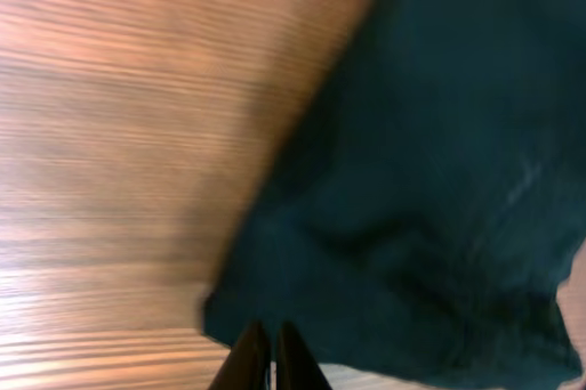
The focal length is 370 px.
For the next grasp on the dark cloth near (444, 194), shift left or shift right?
Right, judging by the image.
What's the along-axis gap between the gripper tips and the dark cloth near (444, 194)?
13.9 centimetres forward.
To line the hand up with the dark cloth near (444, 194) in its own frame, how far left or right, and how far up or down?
Move the gripper 10.5 centimetres right and 2.2 centimetres down.
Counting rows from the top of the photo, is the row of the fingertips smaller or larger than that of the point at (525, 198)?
The row number is larger for the fingertips.
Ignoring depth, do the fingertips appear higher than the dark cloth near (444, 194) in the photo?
No.
